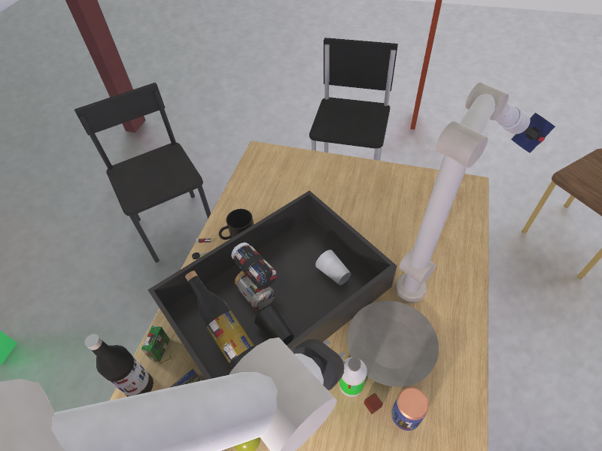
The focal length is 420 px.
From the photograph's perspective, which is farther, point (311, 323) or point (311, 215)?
point (311, 215)

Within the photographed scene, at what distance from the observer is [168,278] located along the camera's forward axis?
3.971 ft

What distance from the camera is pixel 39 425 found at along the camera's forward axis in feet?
1.12

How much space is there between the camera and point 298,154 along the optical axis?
1.71 meters

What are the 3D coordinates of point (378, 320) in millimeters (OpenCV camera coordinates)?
(229, 280, 1223)

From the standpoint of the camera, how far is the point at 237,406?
1.490 ft

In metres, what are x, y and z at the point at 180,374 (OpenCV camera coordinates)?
(-0.333, 0.414, 1.151)

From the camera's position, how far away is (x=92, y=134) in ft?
7.07

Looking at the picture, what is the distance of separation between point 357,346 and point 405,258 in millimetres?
280

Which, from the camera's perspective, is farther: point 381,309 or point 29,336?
point 29,336

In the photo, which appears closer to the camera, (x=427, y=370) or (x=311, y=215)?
(x=427, y=370)

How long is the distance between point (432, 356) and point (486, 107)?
0.66 metres

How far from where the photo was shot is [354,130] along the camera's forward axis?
246.6 cm

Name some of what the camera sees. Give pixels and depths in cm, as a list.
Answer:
- can (409,408): 96.7 cm
- block (373,403): 105.1 cm
- box (156,343): 113.7 cm
- bottle (353,376): 100.8 cm

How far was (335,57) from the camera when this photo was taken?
8.049ft

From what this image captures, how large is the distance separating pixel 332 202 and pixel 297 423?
111.1 centimetres

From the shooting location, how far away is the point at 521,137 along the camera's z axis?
125.3 centimetres

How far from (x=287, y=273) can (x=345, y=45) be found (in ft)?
5.27
